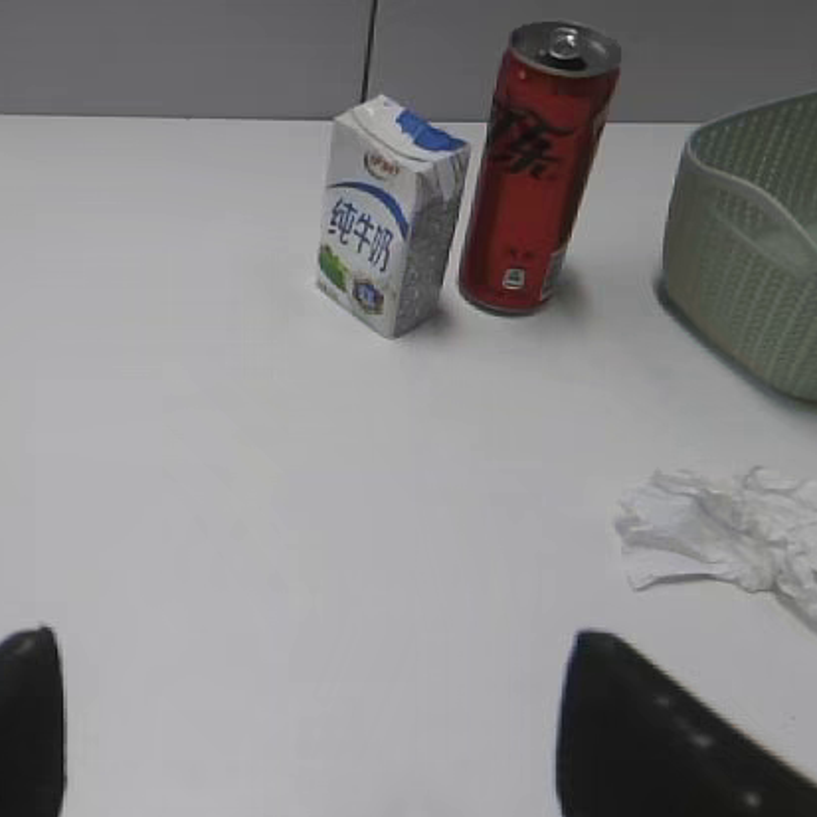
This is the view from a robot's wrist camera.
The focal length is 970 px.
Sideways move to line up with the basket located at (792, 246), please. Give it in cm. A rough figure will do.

22 cm right

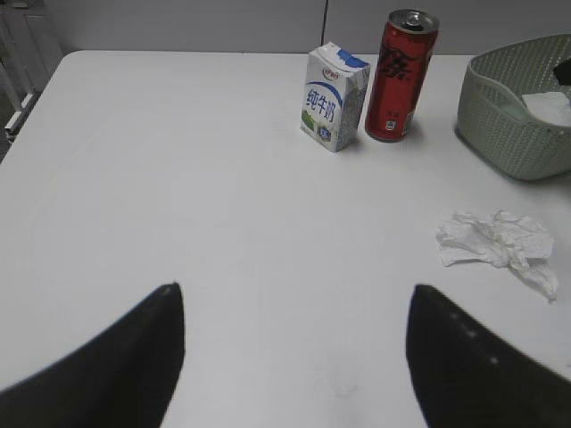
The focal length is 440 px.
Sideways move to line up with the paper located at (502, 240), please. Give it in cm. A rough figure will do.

20 cm right

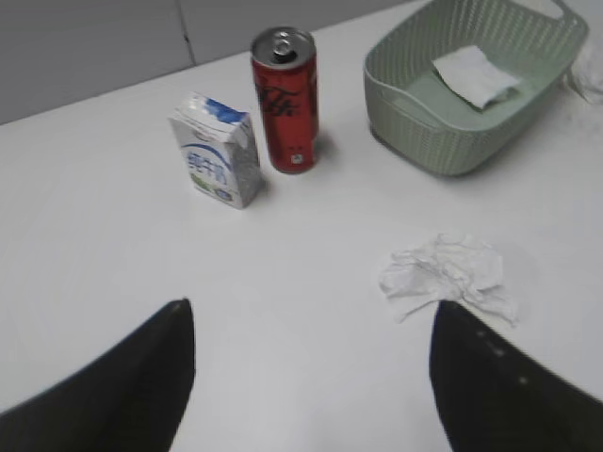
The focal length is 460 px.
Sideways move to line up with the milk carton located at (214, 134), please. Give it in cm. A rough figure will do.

7 cm left

